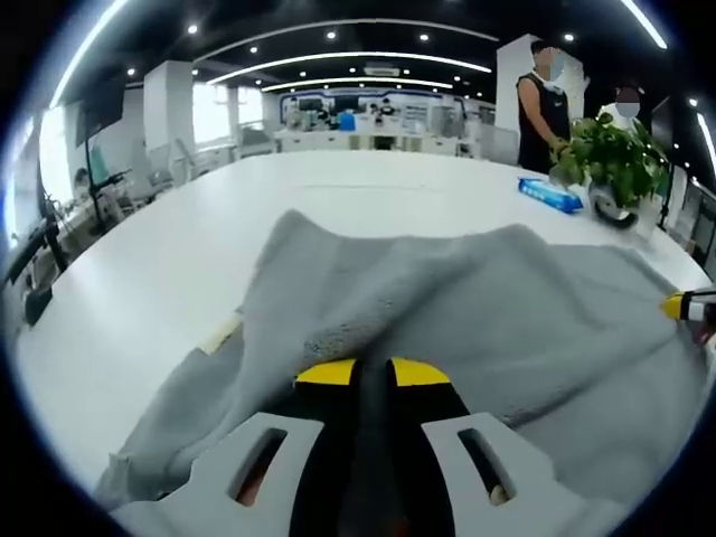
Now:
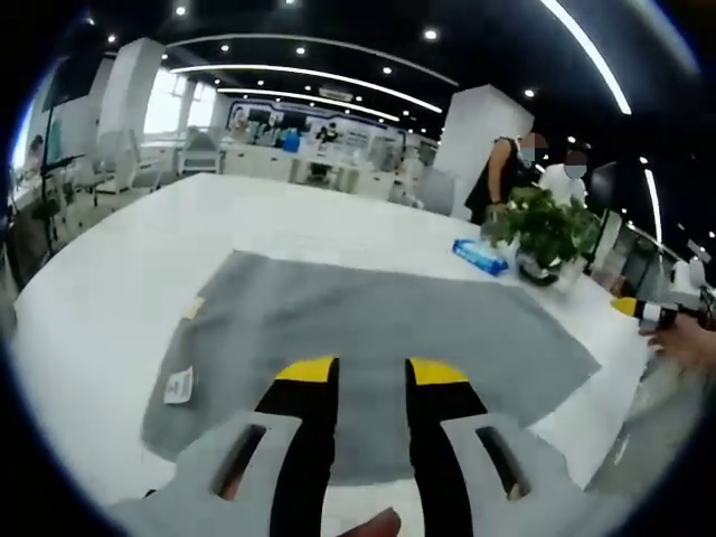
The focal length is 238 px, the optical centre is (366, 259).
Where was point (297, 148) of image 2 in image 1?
[353, 126]
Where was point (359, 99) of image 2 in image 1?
[407, 71]
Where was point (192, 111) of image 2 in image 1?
[241, 114]
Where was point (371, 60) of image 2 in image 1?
[405, 31]
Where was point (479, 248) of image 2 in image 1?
[548, 185]
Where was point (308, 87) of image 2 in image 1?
[352, 69]
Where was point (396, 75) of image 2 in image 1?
[434, 41]
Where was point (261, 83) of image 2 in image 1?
[303, 74]
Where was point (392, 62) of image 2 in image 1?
[425, 28]
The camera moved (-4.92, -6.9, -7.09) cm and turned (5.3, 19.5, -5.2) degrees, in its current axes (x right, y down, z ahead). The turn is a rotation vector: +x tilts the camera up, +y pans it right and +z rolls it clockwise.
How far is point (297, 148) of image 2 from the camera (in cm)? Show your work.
Match in image 1: (353, 126)
Lens distortion: too large to triangulate
Depth ~ 280.1 cm
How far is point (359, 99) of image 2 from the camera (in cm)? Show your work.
Match in image 1: (407, 71)
Lens distortion: too large to triangulate
Depth ~ 497.6 cm
